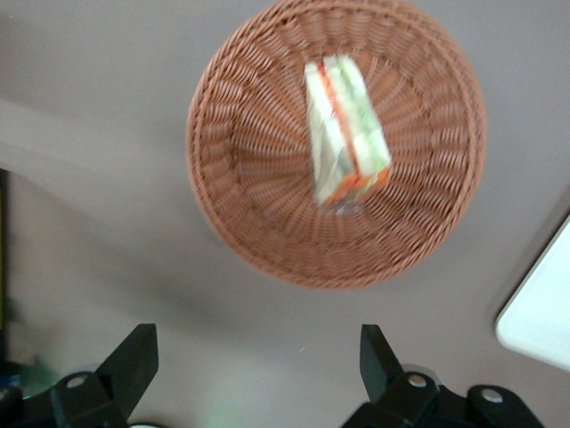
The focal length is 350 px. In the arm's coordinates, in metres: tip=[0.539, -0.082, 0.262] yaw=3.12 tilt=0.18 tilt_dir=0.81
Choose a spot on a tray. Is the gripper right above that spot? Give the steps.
Tray: pixel (543, 308)
Going straight down, the gripper lands at: (301, 200)
Gap right in the picture ≈ 0.299 m
Gap up in the picture ≈ -0.136 m
Picture right, in the arm's axes = (cos(yaw), sin(yaw)) = (cos(3.12), sin(3.12)) = (-1.000, 0.022)
Picture up, in the arm's axes = (-sin(yaw), cos(yaw)) = (-0.022, -1.000)
Move = gap right * picture right + gap up * picture up = 0.299 * (-1.000, 0.022) + (-0.136) * (-0.022, -1.000) = (-0.296, 0.143) m
Target = tip + move = (0.539, -0.082) + (-0.296, 0.143) = (0.243, 0.061) m
Distance to move = sqrt((-0.296)^2 + 0.143^2) = 0.329 m
Lined up (within 0.02 m)? 0.329 >= 0.02, so no
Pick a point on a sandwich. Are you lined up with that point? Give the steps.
Sandwich: pixel (346, 129)
Going straight down, the gripper lands at: (301, 200)
Gap right in the picture ≈ 0.044 m
Gap up in the picture ≈ 0.084 m
Picture right, in the arm's axes = (cos(yaw), sin(yaw)) = (cos(3.12), sin(3.12)) = (-1.000, 0.022)
Picture up, in the arm's axes = (-sin(yaw), cos(yaw)) = (-0.022, -1.000)
Move = gap right * picture right + gap up * picture up = 0.044 * (-1.000, 0.022) + 0.084 * (-0.022, -1.000) = (-0.046, -0.083) m
Target = tip + move = (0.539, -0.082) + (-0.046, -0.083) = (0.493, -0.165) m
Distance to move = sqrt((-0.046)^2 + (-0.083)^2) = 0.095 m
Lined up (within 0.02 m)? 0.095 >= 0.02, so no
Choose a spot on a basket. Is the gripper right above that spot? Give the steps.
Basket: pixel (249, 223)
Going straight down, the gripper lands at: (301, 200)
Gap right in the picture ≈ -0.059 m
Gap up in the picture ≈ -0.024 m
Picture right, in the arm's axes = (cos(yaw), sin(yaw)) = (cos(3.12), sin(3.12)) = (-1.000, 0.022)
Picture up, in the arm's axes = (-sin(yaw), cos(yaw)) = (-0.022, -1.000)
Move = gap right * picture right + gap up * picture up = -0.059 * (-1.000, 0.022) + (-0.024) * (-0.022, -1.000) = (0.060, 0.023) m
Target = tip + move = (0.539, -0.082) + (0.060, 0.023) = (0.599, -0.059) m
Distance to move = sqrt(0.060^2 + 0.023^2) = 0.064 m
Lined up (within 0.02 m)? 0.064 >= 0.02, so no
